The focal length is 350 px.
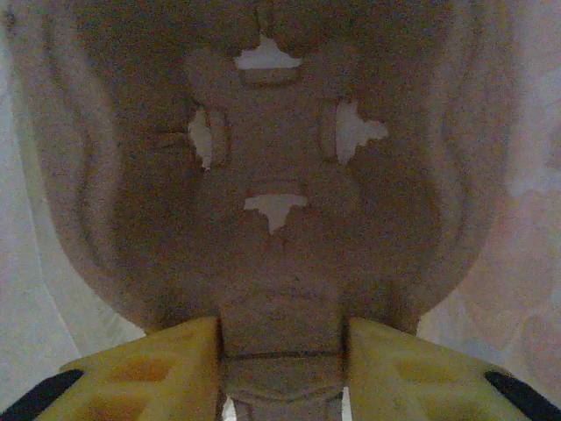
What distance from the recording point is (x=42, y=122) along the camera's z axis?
6.9 cm

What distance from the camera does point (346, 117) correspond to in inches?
4.23

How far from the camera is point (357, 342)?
79mm

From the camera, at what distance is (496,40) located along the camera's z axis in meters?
0.07

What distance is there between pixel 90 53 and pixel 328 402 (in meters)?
0.10

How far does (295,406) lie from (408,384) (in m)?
0.04

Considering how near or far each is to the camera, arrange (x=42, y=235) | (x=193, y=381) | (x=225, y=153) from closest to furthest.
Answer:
(x=193, y=381)
(x=225, y=153)
(x=42, y=235)

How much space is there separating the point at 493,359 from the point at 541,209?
7.8cm

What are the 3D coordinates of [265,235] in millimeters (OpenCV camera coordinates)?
(-4, 7, 100)

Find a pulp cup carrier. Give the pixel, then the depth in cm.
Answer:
(280, 175), 11.2 cm

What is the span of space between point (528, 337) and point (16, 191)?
233mm

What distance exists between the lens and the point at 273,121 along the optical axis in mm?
107

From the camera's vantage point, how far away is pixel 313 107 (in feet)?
0.35

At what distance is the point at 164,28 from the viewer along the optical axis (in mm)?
87

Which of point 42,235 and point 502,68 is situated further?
point 42,235

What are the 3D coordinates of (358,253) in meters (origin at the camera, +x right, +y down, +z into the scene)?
(0.022, 0.012, 0.094)

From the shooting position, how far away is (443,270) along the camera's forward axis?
8.1 centimetres

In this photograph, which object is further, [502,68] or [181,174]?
[181,174]
